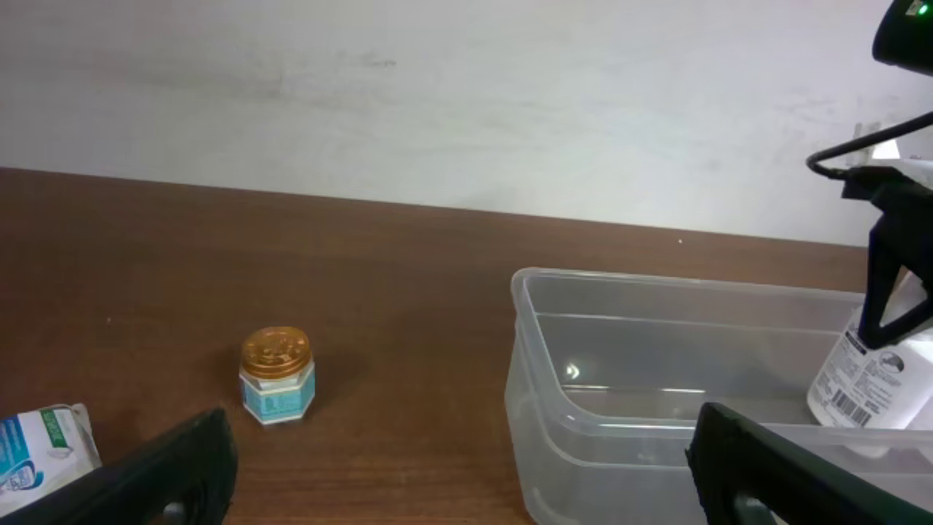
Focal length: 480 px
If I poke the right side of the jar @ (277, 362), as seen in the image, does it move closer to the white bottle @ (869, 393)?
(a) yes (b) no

b

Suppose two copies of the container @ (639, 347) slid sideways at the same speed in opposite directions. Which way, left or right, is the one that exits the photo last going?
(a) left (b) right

a

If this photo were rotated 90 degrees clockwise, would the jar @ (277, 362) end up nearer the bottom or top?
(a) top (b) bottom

a

